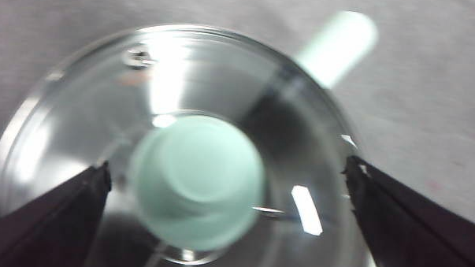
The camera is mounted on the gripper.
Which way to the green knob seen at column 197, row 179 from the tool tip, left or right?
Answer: To line up with the green knob seen at column 197, row 179, the gripper must shift left.
